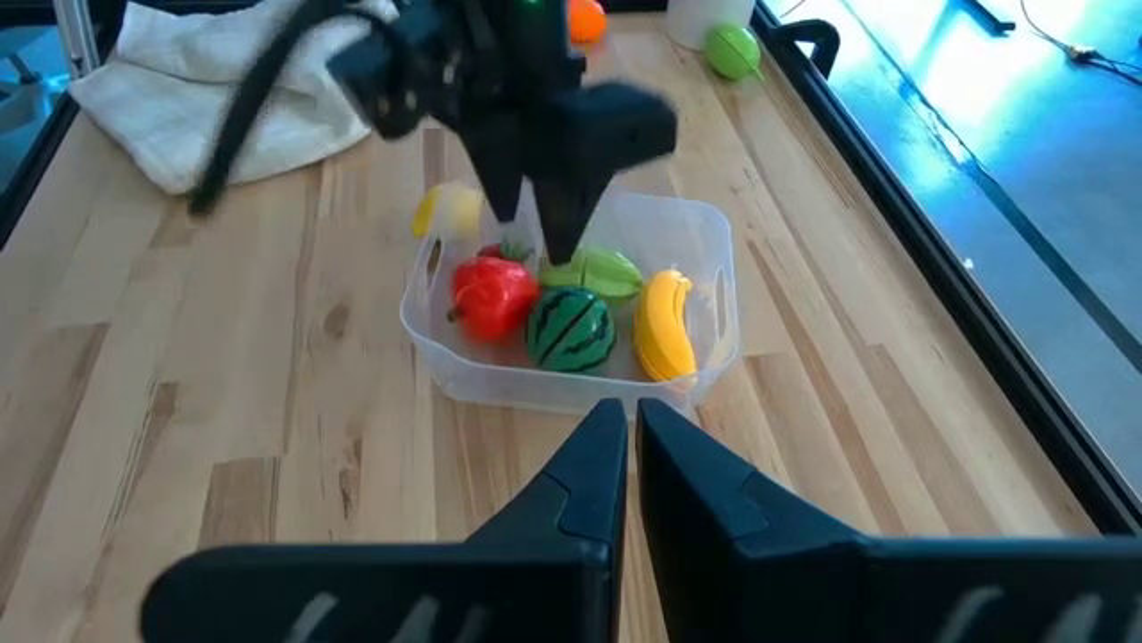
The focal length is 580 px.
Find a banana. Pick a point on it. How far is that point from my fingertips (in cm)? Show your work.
Where the fingertips would meet: pixel (639, 422), depth ≈ 10.9 cm
Banana: pixel (664, 349), depth ≈ 38.6 cm
Ahead = object depth - fingertip depth = 38.6 - 10.9 = 27.7 cm
Right of the fingertips ≈ 4.4 cm
Down from the fingertips ≈ -0.1 cm
Straight-line distance = √(ahead² + right² + down²) = √(27.7² + 4.4² + (-0.1)²) = 28.0 cm
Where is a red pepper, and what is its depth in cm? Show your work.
Location: (493, 283)
Opposite edges: (485, 339), (501, 259)
Size in the image = √((501 - 485)² + (339 - 259)²) = 82 px
Actual size ≈ 5.6 cm
Depth = focal length · actual size / size in the image = 580 · 5.6 / 82 = 39.6 cm
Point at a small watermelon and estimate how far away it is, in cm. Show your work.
Location: (568, 336)
Opposite edges: (527, 329), (614, 329)
Size in the image = 614 - 527 = 87 px
Actual size ≈ 5.8 cm
Depth = focal length · actual size / size in the image = 580 · 5.8 / 87 = 38.7 cm
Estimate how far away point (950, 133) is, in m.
2.52
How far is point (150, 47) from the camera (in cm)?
58.1
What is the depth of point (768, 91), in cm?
66.6
